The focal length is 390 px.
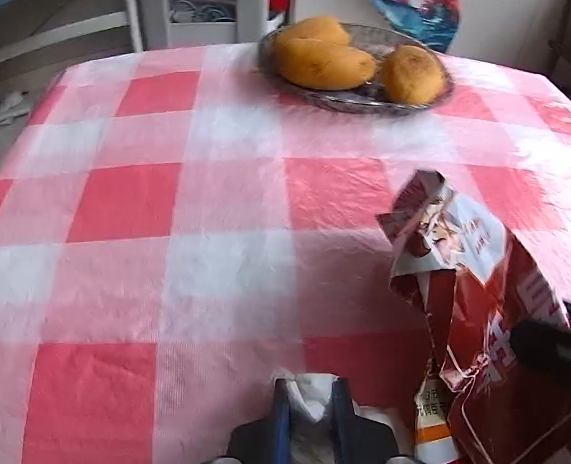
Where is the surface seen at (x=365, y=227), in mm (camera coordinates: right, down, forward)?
(40, -3, 193)

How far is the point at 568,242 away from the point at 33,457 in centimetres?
29.8

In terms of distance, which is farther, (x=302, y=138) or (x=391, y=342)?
(x=302, y=138)

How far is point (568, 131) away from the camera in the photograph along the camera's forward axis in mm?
288

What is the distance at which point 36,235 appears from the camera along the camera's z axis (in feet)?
0.60

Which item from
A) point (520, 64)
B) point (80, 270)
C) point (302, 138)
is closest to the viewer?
point (80, 270)

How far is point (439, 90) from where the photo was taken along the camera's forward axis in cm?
27.0

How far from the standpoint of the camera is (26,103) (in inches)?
46.12

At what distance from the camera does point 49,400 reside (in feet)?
0.42

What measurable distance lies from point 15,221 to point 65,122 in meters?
0.10

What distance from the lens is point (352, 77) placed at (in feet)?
0.87

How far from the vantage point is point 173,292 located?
0.16m

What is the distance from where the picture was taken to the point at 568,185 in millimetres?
233

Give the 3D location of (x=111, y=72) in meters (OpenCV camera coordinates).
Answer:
(-0.153, -0.147, 0.305)

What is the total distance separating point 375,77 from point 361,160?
90mm

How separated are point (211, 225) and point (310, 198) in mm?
53

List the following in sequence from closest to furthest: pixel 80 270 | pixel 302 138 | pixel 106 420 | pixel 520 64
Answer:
1. pixel 106 420
2. pixel 80 270
3. pixel 302 138
4. pixel 520 64

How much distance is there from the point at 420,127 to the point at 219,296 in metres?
0.18

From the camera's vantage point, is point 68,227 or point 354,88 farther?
point 354,88

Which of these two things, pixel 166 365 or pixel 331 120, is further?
pixel 331 120

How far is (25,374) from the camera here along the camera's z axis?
0.13 m

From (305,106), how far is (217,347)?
18.3cm

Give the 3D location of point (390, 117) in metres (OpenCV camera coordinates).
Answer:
(0.073, -0.083, 0.263)
